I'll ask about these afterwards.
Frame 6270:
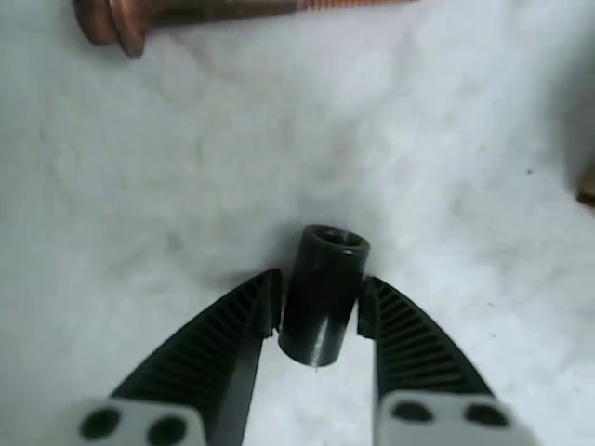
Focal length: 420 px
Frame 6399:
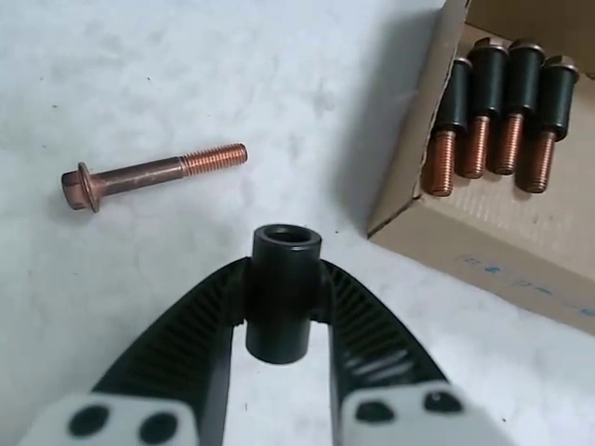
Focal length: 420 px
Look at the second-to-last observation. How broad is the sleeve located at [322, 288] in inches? 0.8 in
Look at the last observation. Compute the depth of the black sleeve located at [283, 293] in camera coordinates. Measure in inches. 4.7 in
